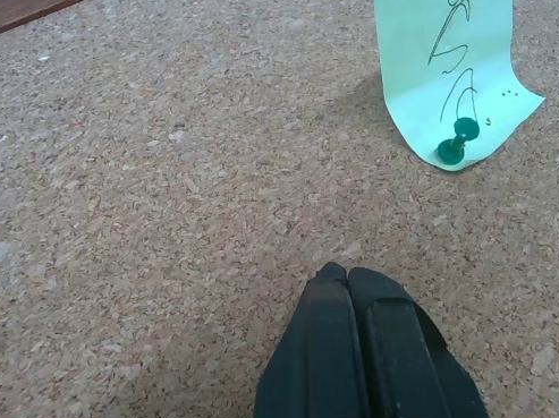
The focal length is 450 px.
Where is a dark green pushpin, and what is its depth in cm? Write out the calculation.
Position in the image: (450, 151)
Edge pixels: (443, 162), (473, 120)
Span in pixels = √((473 − 443)² + (162 − 120)²) = 52 px
Actual span ≈ 1.4 cm
Depth = focal length × actual span ÷ span in pixels = 450 × 1.4 ÷ 52 = 12.1 cm
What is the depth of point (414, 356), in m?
0.07
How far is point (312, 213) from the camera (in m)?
0.12
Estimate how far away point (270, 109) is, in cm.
13.4
